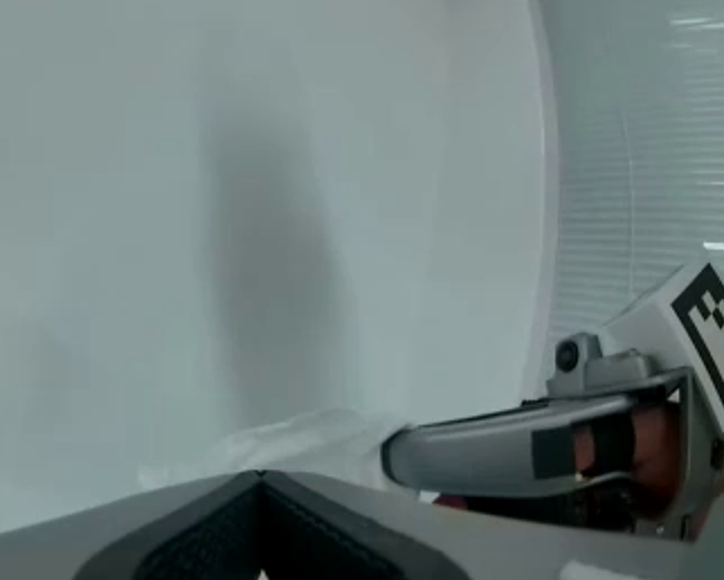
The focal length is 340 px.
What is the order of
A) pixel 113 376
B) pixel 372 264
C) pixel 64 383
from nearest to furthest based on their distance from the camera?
pixel 64 383, pixel 113 376, pixel 372 264

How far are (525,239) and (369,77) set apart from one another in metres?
0.52

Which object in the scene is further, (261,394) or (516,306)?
(516,306)

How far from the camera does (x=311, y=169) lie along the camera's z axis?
0.62 meters

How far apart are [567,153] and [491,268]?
34.4 cm

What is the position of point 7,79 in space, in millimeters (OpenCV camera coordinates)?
(-418, -286, 242)

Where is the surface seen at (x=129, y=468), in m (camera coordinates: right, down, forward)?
(-0.328, 0.266, 0.377)

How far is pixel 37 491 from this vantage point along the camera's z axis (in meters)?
0.28

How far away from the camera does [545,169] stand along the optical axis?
802 millimetres

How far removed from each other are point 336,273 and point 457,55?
86.8cm

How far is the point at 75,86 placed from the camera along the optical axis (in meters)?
0.31

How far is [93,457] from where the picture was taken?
13.39 inches

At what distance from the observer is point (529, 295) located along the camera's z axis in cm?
77.1

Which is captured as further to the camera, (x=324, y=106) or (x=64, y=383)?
(x=324, y=106)

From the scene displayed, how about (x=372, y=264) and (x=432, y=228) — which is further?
(x=432, y=228)

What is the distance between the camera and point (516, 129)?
2.820 feet

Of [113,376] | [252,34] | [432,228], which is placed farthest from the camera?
[432,228]

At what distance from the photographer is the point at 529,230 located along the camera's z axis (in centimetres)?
80.1

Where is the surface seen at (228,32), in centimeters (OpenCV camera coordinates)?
(-20.1, -44.9, 47.7)

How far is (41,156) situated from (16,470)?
1.397 feet

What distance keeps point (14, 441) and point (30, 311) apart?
180 millimetres

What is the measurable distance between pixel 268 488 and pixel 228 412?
18.79 inches

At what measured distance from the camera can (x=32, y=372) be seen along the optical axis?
28.7 cm
